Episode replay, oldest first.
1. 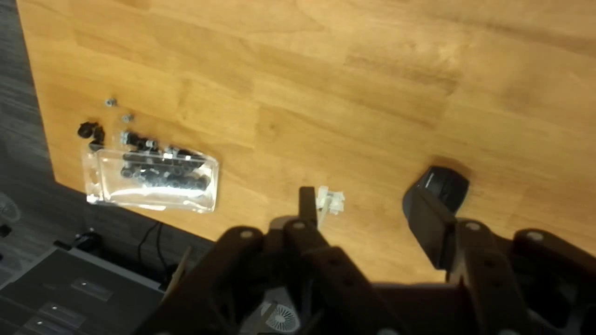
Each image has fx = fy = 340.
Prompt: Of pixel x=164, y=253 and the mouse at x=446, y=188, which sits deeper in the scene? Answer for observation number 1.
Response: pixel x=164, y=253

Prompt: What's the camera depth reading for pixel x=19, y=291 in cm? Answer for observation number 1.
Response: 156.5

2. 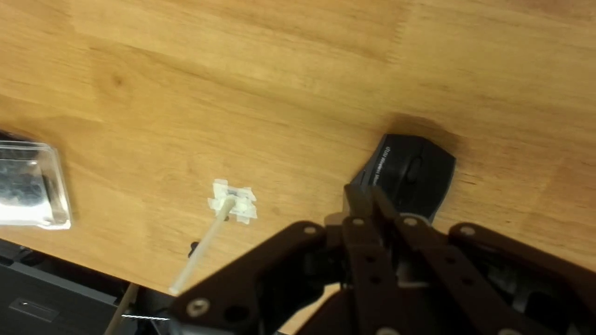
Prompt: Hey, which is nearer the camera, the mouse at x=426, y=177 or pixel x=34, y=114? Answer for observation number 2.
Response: mouse at x=426, y=177

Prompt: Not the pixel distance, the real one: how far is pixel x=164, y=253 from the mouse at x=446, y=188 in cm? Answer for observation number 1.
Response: 175.4

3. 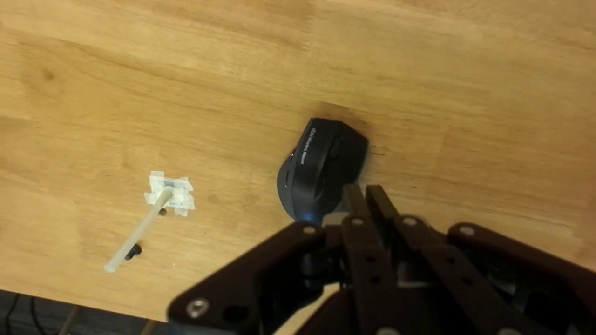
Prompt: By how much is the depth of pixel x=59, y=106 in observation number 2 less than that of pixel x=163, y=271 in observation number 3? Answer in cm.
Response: 5.7

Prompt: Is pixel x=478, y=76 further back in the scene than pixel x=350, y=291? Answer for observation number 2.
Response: yes

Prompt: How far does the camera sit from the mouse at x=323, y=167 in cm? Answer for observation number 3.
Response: 26.8

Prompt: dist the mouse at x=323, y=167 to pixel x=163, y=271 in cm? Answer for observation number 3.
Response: 22.0

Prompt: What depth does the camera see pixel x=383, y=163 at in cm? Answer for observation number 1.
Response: 46.3

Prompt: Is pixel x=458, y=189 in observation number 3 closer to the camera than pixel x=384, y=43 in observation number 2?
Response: no

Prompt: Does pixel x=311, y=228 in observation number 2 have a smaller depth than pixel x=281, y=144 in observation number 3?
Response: yes

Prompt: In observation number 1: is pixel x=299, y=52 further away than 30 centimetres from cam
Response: yes

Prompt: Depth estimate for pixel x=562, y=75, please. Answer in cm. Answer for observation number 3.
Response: 26.0

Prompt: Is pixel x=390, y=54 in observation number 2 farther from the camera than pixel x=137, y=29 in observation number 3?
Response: no

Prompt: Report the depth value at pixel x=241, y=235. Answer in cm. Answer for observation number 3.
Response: 33.9

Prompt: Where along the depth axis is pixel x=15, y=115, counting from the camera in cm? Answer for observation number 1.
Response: 168.9

